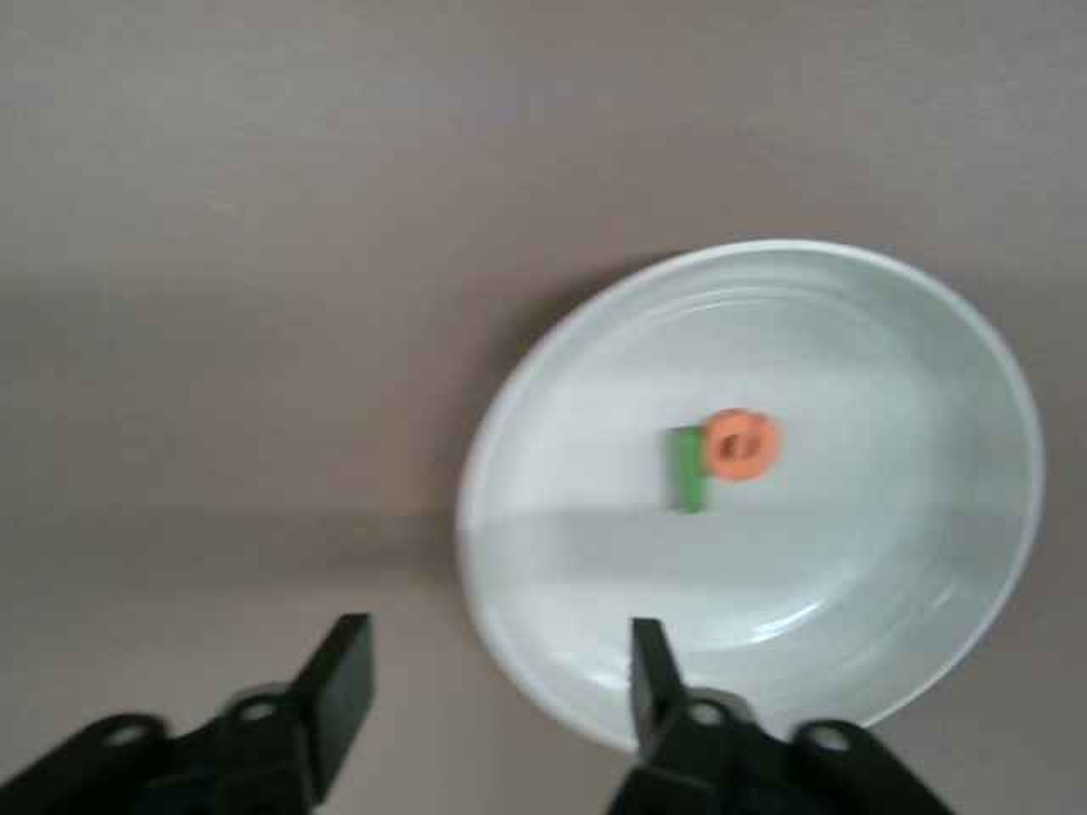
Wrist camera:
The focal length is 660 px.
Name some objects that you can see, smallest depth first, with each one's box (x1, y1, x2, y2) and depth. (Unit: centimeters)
orange round toy: [703, 409, 780, 481]; 22.8 cm
green plastic piece: [671, 426, 708, 513]; 23.2 cm
white plate: [457, 241, 1043, 749]; 24.4 cm

